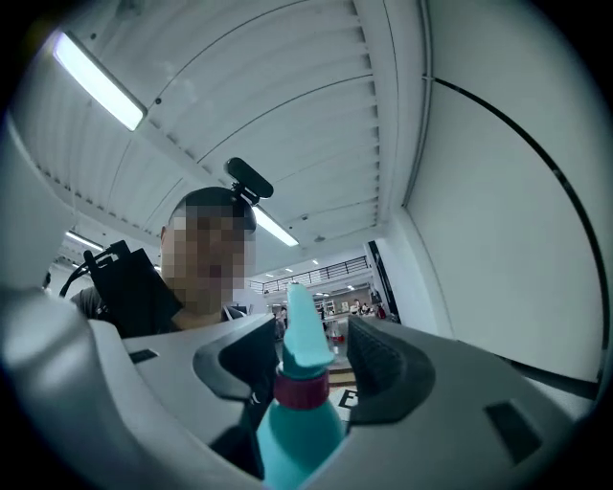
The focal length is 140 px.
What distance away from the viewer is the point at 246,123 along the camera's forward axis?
1025 millimetres

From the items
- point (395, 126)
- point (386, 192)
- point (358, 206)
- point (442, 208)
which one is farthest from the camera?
point (358, 206)

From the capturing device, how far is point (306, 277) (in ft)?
18.46

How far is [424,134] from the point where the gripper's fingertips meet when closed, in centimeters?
173.8

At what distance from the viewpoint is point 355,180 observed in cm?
192.8

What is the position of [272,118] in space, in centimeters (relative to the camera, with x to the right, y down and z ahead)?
(-33.9, -117.2, 103.1)

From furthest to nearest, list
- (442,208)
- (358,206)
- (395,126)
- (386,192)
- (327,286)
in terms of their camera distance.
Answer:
(327,286) → (358,206) → (386,192) → (442,208) → (395,126)

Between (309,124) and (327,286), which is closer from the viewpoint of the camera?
(309,124)

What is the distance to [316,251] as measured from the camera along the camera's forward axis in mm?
3707

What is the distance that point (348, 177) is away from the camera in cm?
186.2

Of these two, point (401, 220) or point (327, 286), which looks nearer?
point (401, 220)

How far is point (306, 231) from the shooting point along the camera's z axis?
2.98 metres

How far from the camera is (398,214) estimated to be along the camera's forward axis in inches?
82.64

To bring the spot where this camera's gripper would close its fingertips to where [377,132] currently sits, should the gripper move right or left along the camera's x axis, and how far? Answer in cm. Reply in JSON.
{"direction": "right", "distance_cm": 76.5}

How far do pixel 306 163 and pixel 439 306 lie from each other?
252.6 centimetres

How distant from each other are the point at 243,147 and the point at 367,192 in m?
1.88

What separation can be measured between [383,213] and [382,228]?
27.19 inches

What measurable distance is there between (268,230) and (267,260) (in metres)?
2.18

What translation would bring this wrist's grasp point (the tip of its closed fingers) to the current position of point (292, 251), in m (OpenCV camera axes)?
(-0.459, 0.057, 3.766)

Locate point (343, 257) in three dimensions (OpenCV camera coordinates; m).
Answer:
(1.298, 0.418, 5.502)

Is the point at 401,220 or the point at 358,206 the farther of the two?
the point at 358,206

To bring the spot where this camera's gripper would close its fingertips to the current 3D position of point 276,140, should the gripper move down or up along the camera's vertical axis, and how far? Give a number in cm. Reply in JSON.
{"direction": "up", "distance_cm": 113.2}

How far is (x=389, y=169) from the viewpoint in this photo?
149.4cm

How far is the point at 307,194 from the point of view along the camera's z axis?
80.76 inches

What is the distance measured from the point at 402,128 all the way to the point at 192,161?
2.10m

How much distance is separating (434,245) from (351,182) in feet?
4.68

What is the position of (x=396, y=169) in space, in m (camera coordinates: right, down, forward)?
(1.028, -0.925, 1.456)
